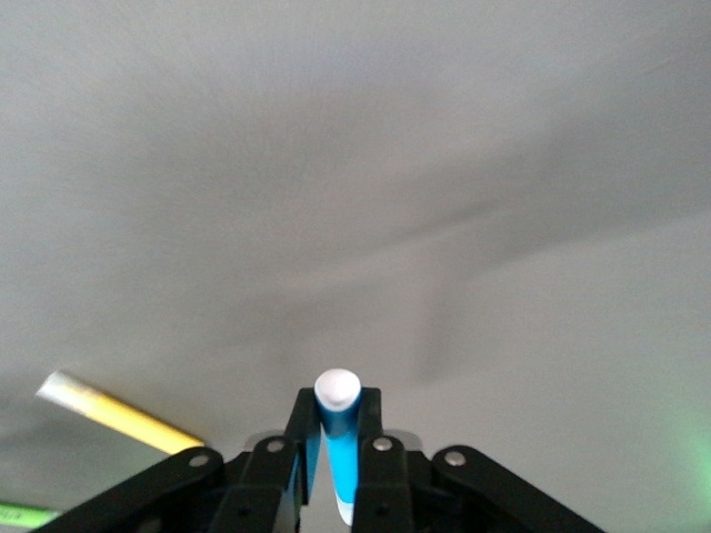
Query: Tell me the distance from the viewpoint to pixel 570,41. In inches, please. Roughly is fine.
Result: I'd estimate 6 inches.
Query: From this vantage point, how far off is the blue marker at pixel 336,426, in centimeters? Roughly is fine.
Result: Depth: 15 centimeters.
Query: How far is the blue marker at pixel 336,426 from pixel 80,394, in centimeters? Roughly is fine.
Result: The distance is about 25 centimeters.
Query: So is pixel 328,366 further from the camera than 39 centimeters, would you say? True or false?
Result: False.
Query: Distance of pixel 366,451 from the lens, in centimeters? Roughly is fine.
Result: Somewhere near 12 centimeters.
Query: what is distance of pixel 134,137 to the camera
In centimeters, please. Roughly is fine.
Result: Somewhere near 19 centimeters.
